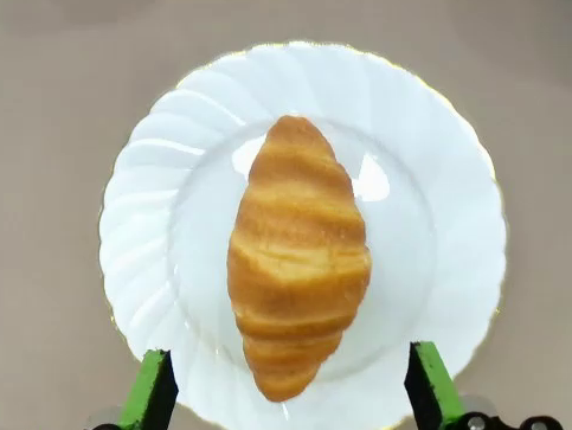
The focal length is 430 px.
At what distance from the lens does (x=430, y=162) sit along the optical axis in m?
0.210

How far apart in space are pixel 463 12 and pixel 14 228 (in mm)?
306

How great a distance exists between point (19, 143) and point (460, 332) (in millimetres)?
290

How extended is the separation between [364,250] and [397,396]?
93mm

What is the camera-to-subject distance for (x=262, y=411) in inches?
9.10

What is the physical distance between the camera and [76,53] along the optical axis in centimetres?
22.7

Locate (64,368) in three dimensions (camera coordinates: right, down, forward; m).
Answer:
(-0.152, 0.104, 0.253)

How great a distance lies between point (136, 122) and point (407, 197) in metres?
0.154

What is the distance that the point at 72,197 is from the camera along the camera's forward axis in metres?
0.237

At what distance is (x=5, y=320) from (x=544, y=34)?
40.0 cm

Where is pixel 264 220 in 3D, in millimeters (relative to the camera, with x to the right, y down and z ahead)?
(-9, 3, 191)

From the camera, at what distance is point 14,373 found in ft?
0.845

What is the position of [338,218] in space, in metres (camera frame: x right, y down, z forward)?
(0.024, 0.001, 0.192)

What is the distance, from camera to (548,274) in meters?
0.223

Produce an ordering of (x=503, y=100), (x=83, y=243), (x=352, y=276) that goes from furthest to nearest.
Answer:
(x=83, y=243)
(x=503, y=100)
(x=352, y=276)

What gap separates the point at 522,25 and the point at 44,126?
0.295 m

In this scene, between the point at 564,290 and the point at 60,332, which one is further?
the point at 60,332

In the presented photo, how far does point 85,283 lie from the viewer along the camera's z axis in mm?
243

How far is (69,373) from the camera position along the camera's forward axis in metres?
0.253

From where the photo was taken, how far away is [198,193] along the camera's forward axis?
0.225 m

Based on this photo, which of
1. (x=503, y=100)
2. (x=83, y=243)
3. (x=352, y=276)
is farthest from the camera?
(x=83, y=243)

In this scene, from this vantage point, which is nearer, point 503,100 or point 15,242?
point 503,100
